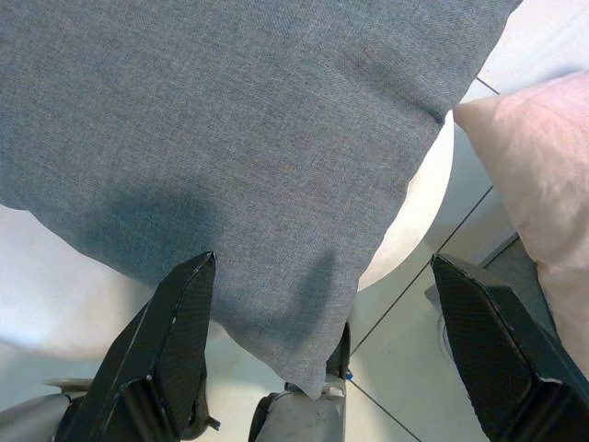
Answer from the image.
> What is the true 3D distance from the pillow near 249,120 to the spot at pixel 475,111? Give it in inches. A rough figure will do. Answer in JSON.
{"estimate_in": 10}
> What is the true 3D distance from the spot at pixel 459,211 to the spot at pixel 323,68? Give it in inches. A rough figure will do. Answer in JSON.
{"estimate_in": 24}
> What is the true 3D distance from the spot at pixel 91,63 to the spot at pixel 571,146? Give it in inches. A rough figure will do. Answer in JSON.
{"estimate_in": 13}
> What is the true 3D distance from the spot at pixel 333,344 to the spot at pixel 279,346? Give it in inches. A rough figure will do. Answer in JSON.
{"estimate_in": 1}
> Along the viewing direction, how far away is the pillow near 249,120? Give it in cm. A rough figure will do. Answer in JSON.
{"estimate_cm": 16}
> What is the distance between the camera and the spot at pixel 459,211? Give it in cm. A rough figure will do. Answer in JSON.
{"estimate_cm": 68}
